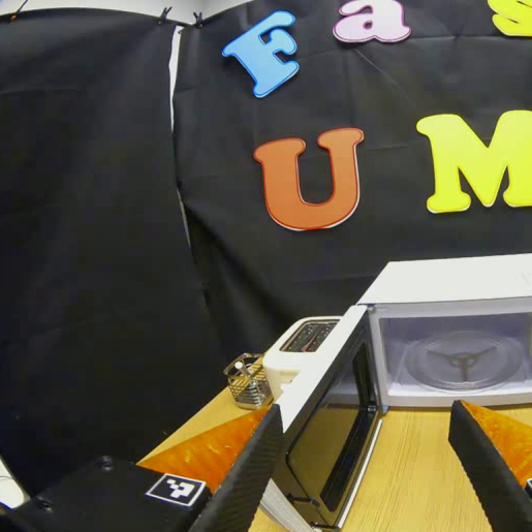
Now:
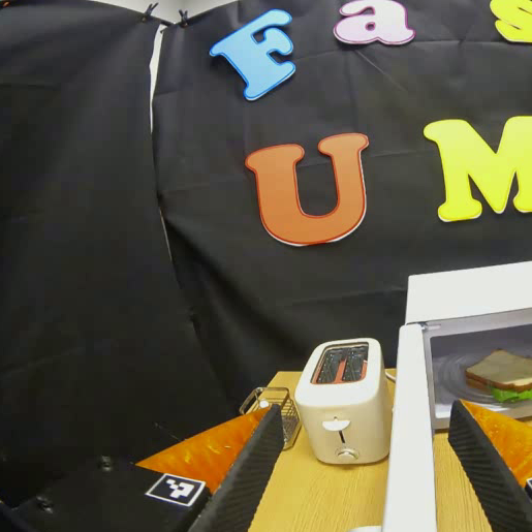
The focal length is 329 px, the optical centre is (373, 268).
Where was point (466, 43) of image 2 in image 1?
[462, 39]
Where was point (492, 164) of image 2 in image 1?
[483, 158]
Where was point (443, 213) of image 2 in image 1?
[431, 204]
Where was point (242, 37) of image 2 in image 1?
[250, 38]
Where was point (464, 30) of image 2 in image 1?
[460, 25]
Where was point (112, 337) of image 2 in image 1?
[131, 306]
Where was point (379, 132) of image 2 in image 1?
[375, 127]
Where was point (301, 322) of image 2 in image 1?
[298, 299]
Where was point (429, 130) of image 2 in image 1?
[421, 125]
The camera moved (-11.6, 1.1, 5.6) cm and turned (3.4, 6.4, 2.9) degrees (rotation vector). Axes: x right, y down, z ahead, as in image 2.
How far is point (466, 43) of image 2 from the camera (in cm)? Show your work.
Same point in image 1: (462, 39)
Lens distortion: too large to triangulate
Depth: about 67.1 cm
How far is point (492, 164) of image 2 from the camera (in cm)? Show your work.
Same point in image 1: (483, 158)
Lens distortion: too large to triangulate
Depth: about 72.9 cm
